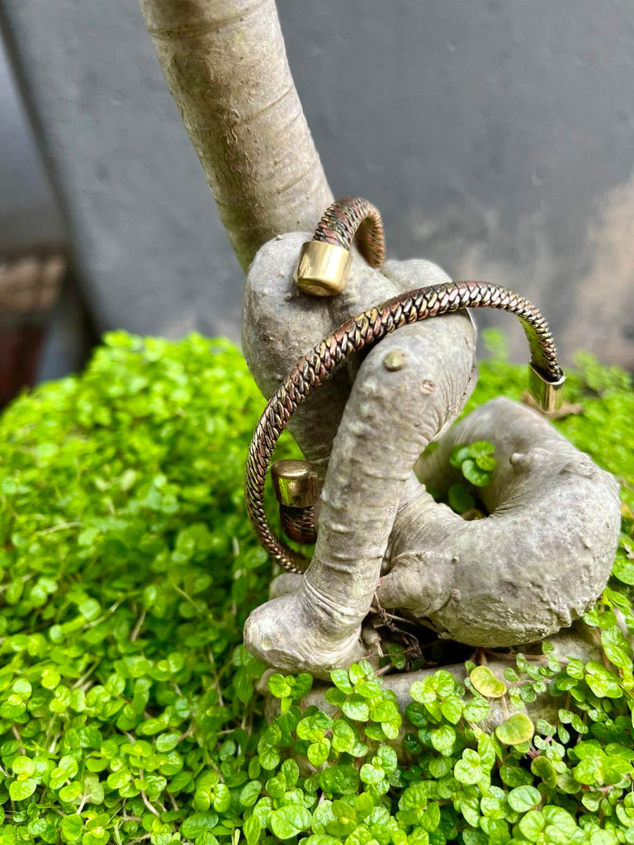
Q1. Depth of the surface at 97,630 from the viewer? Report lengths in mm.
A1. 222 millimetres

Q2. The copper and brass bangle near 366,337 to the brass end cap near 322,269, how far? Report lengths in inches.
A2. 0.6 inches

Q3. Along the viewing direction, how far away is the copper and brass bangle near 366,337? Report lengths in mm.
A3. 175 millimetres

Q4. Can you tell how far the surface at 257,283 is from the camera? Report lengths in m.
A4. 0.187 metres

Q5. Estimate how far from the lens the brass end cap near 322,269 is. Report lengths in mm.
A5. 178 millimetres

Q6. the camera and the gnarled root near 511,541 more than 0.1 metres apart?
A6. yes

